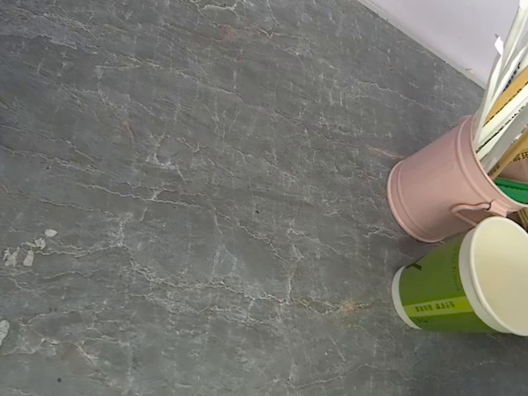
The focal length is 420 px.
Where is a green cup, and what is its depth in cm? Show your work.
Pixel: (476, 286)
Edge pixels: (469, 332), (476, 227)
Size in the image = √((476 - 469)² + (332 - 227)²) = 105 px
Real size ≈ 8.1 cm
Depth = focal length · real size / size in the image = 420 · 8.1 / 105 = 32.4 cm
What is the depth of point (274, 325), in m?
0.35
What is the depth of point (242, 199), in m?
0.38
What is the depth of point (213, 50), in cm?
41.6
